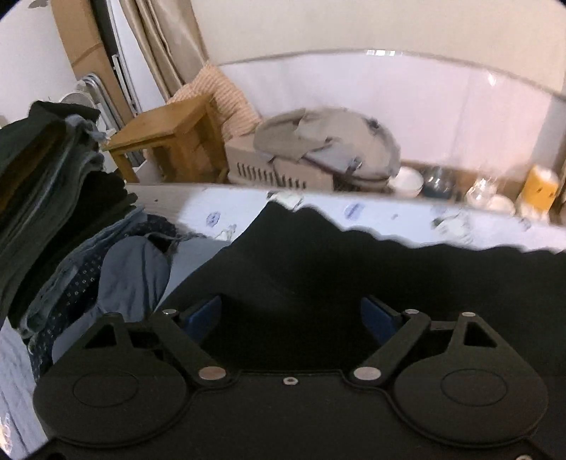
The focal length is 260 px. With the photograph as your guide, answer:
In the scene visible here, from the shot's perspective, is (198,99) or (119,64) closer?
(198,99)

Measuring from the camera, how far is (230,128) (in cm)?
86.4

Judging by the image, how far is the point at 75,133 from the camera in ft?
0.633

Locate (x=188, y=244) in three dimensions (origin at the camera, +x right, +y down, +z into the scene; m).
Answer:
(-0.136, 0.015, 0.334)

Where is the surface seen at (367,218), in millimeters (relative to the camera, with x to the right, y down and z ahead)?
(98, -18, 330)

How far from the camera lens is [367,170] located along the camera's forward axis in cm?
66.3

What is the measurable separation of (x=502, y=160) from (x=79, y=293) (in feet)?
4.066

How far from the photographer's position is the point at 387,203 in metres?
0.340

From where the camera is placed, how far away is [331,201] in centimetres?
36.3

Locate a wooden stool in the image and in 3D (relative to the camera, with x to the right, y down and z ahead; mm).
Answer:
(169,131), at (-325, -276, 626)

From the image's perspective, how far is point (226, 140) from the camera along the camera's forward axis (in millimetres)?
887

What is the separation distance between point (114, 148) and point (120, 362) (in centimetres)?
90.5

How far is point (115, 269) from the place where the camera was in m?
0.247

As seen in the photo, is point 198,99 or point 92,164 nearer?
point 92,164

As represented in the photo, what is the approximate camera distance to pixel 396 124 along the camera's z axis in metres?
0.835

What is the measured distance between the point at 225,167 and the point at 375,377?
960mm

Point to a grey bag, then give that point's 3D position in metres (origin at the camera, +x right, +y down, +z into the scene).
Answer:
(329,148), at (0.103, -0.224, 0.676)

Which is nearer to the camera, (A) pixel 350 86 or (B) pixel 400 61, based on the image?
(B) pixel 400 61

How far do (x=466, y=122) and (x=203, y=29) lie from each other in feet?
3.342
